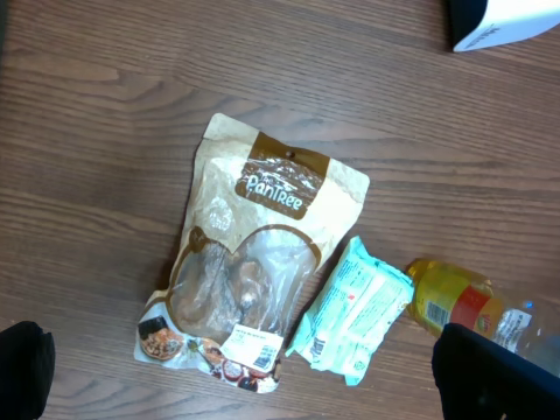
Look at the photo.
Carrying the brown snack bag @ (x=277, y=196) to the teal packet @ (x=362, y=301) means a horizontal move to the right in the frame.
For the brown snack bag @ (x=277, y=196) versus the teal packet @ (x=362, y=301) in the camera frame, the vertical direction is up.
